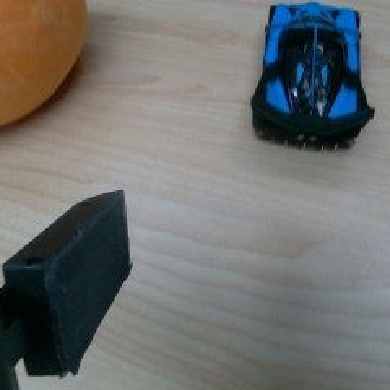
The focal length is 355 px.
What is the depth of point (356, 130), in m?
0.196
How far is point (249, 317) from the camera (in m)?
0.166
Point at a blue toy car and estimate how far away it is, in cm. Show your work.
Position in the image: (312, 74)
Edge pixels: (262, 74), (359, 74)
Size in pixels = 359 - 262 = 97 px
Real size ≈ 5.9 cm
Distance from the camera = focal length × real size / size in pixels = 355 × 5.9 / 97 = 21.6 cm
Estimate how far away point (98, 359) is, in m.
0.158
